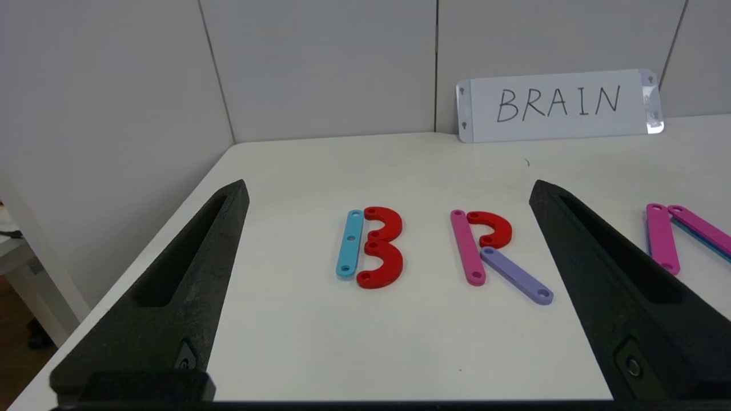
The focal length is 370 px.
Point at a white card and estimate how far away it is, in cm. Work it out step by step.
Location: (600, 103)
Edge pixels: (457, 111), (659, 100)
Size in the image = sqrt((659 - 457)**2 + (111 - 100)**2) = 202 px
True size ~ 34.4 cm
Depth = focal length * true size / size in the image = 370 * 34.4 / 202 = 63.0 cm
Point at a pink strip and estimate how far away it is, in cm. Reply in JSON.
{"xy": [473, 266], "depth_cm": 36.3}
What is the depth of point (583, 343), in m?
0.289
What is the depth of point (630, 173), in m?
0.514
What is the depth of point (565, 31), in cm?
60.9
